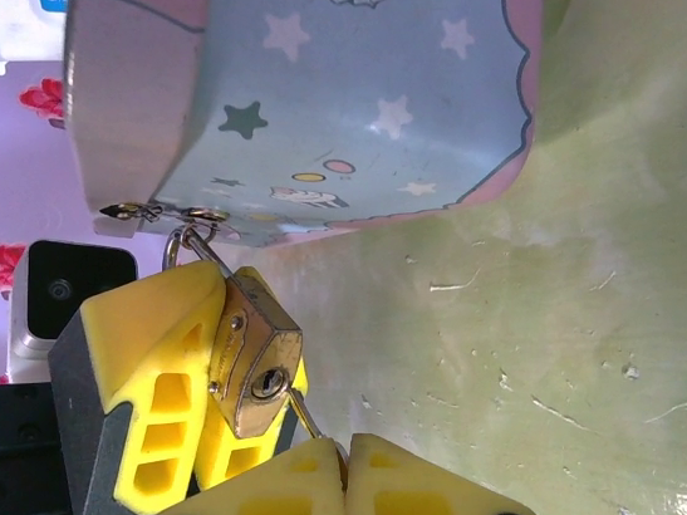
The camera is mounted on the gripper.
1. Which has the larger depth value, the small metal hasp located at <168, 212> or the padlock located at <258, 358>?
The small metal hasp
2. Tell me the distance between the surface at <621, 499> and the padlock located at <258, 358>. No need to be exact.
Around 84 mm
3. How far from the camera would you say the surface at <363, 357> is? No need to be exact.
Around 208 mm
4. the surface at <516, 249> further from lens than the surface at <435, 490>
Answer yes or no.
Yes
